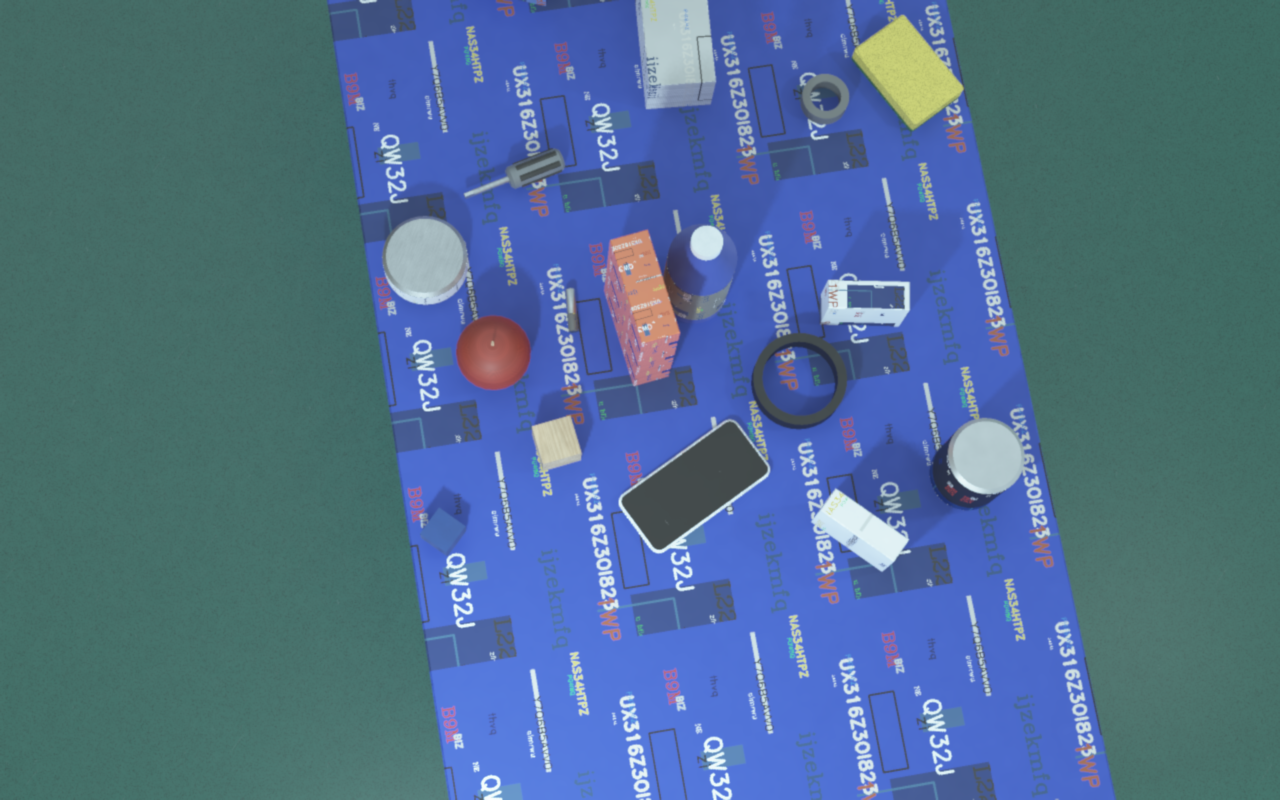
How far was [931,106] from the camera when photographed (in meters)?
2.251

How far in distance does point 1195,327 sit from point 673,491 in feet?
4.218

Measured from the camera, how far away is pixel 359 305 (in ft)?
10.274

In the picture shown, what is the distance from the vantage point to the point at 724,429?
2.191 m

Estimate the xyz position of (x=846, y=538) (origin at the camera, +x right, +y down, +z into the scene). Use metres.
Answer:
(0.203, 0.136, 2.147)

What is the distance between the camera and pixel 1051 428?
314.1 centimetres

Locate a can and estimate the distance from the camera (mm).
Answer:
[425, 260], 2185 mm

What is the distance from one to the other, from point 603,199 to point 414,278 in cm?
21.5

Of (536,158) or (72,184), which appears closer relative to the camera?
(536,158)

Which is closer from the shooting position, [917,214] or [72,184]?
[917,214]

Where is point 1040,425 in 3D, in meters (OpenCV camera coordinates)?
(0.576, 0.037, 3.141)

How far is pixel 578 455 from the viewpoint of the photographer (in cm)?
215.5

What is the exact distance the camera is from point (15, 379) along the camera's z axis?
3.087 m

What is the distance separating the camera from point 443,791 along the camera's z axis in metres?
2.996

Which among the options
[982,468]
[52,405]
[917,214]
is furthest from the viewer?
[52,405]

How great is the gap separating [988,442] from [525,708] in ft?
1.699

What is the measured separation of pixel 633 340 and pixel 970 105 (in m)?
1.309

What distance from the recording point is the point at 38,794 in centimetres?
297.1
